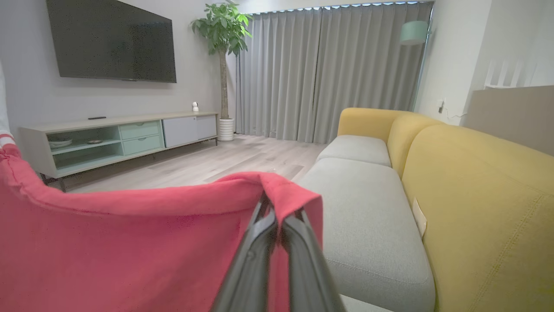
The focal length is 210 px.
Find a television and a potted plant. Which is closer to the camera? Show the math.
Television: pixel (112, 43), depth: about 194.7 cm
Potted plant: pixel (223, 26), depth: about 286.8 cm
Comparison: 194.7 < 286.8
Closer to the camera: television
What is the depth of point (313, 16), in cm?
321.9
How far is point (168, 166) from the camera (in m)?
2.32
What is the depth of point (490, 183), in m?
0.49
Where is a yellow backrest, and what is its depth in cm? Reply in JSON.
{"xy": [484, 194], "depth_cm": 49.6}
